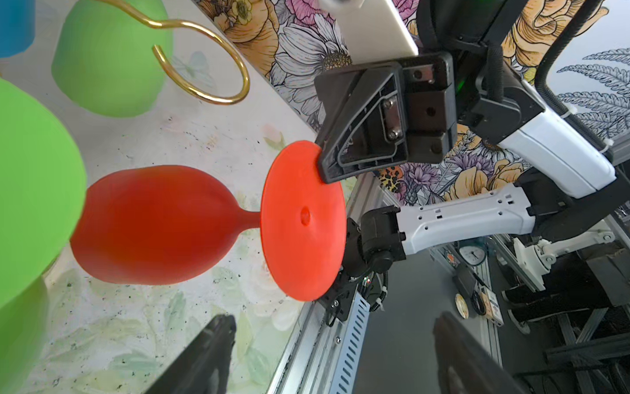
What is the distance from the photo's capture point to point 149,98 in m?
0.29

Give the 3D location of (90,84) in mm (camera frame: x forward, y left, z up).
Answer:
(253, 187, 90)

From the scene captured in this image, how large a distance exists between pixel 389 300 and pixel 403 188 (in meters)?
0.31

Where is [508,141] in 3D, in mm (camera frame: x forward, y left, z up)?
(303, -212, 57)

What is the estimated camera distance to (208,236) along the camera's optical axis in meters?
0.18

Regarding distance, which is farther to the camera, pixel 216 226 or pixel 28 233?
pixel 216 226

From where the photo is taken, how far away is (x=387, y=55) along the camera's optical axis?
200mm

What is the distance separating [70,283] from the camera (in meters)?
0.33

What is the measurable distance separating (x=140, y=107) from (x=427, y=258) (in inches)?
28.86

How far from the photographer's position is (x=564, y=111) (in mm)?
320

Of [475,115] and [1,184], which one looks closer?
[1,184]

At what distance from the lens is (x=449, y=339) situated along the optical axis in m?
0.09

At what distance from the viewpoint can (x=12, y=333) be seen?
0.14 meters

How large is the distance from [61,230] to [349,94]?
15.5 centimetres

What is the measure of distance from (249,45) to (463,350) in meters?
0.82

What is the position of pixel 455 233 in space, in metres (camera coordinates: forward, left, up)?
(0.439, -0.212, -0.049)

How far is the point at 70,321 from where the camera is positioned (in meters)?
0.32

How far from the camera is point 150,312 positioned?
366mm

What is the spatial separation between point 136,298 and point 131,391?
83 millimetres

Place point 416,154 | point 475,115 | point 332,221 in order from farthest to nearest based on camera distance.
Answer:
point 475,115
point 416,154
point 332,221

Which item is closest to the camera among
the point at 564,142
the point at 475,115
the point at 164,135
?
the point at 475,115

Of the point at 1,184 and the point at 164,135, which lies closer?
the point at 1,184
